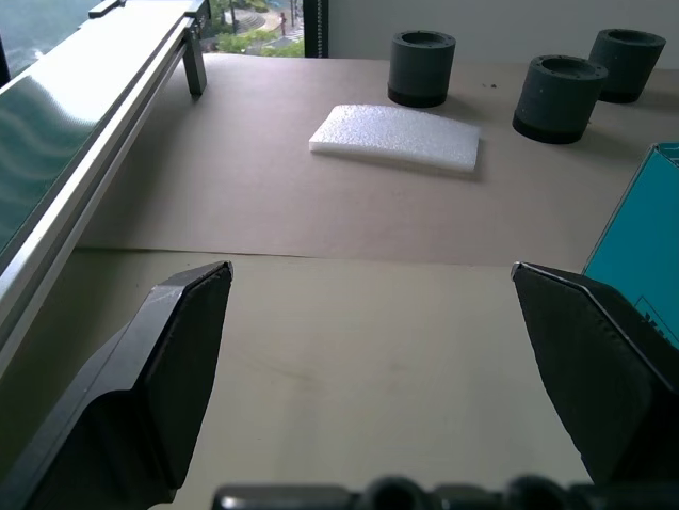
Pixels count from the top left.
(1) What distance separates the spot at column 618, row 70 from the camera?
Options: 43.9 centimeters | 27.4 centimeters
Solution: 43.9 centimeters
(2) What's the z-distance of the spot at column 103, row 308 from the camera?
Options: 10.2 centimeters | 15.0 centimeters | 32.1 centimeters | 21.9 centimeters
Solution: 21.9 centimeters
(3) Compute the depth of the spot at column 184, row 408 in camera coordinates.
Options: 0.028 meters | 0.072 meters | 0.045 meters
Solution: 0.072 meters
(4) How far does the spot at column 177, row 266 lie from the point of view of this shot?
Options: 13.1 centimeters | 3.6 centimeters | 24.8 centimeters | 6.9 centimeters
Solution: 24.8 centimeters
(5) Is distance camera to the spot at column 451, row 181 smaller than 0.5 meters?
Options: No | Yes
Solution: Yes
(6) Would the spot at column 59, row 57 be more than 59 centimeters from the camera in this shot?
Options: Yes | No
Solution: No
